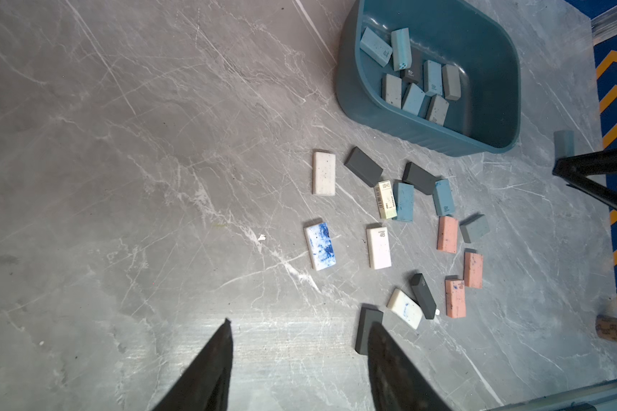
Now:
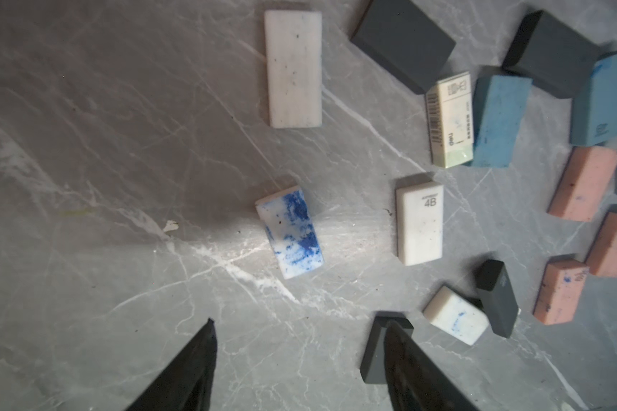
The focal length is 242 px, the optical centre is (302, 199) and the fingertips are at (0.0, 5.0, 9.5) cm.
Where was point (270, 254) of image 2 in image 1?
[307, 258]
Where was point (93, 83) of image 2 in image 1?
[244, 169]
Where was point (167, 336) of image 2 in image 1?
[245, 309]
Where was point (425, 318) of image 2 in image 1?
[388, 308]
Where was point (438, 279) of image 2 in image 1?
[392, 284]
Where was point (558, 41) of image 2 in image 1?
[420, 173]
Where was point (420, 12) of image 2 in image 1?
[369, 158]
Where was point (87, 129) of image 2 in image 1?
[236, 187]
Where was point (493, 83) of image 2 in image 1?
[399, 185]
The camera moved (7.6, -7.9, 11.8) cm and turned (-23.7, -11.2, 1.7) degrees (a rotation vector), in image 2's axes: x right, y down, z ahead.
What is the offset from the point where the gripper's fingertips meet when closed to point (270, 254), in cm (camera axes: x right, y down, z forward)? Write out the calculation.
In image 1: (307, 258)
Lens distortion: small
Without the rotation = (307, 258) rotated by (23.7, 11.2, -1.7) degrees = (356, 155)
Disparity in y = 155 - 254 = -99 px
Pixels from centre = 155 - 199 = -44 px
Depth = (focal length × move down - pixels from centre × move ahead) / disparity = (242 × (-7.9) - (-44) × 11.8) / (-99) = (-1911.8 - (-519.2)) / (-99) = -1392.6 / (-99) = 14.1 cm
Right of the camera ≈ -1.9 cm
Down from the camera ≈ 3.0 cm
Offset = (right, down, depth) - fingertips = (-1.9, 3.0, 14.1) - (0.0, 5.0, 9.5) = (-1.9, -2.0, 4.6) cm
Between the fingers? no
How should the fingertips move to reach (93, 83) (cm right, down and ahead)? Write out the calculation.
In image 1: (244, 169)
Lens distortion: small
Without the rotation = (244, 169) rotated by (23.7, 11.2, -1.7) degrees = (286, 59)
Disparity in x = 286 - 93 = 193 px
Pixels from centre = 286 - 302 = -16 px
Depth = (focal length × move right - pixels from centre × move ahead) / disparity = (242 × 7.6 - (-16) × 11.8) / 193 = (1839.2 - (-188.8)) / 193 = 2028 / 193 = 10.5 cm
Right of the camera ≈ -9.1 cm
Down from the camera ≈ -4.7 cm
Offset = (right, down, depth) - fingertips = (-9.1, -4.7, 10.5) - (0.0, 5.0, 9.5) = (-9.1, -9.7, 1.0) cm
Between the fingers? no
